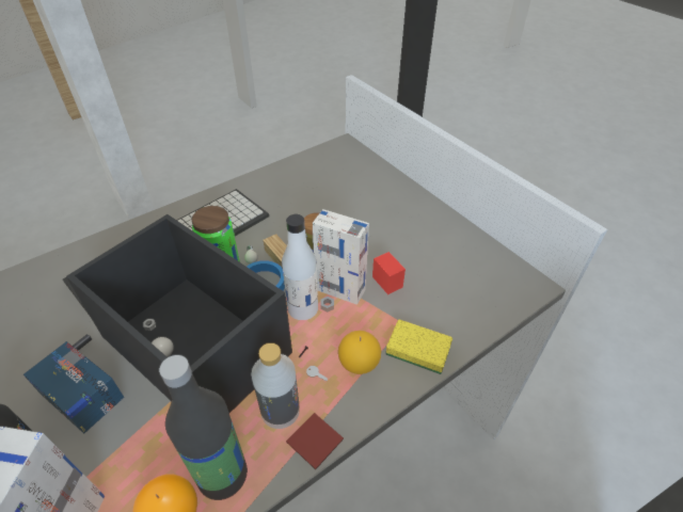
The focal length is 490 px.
Prompt: How far does the camera sit from the tile at <315, 441>, in cm? Reply in plain English.
Response: Looks like 76.9 centimetres.

Prompt: How far does the camera sit from the bottle at <299, 271>, in cm? Reply in plain English.
Response: Looks like 84.3 centimetres.

Prompt: How far does the camera sit from pixel <224, 421>, in cm? Reply in plain English.
Response: Looks like 60.1 centimetres.

Prompt: How far does the camera sit from the sponge at <418, 346>, in cm? Reply in plain English.
Response: Looks like 86.9 centimetres.

Prompt: How far does the camera sit from pixel <12, 197>, in cm? Reply in plain English.
Response: Looks like 230.1 centimetres.

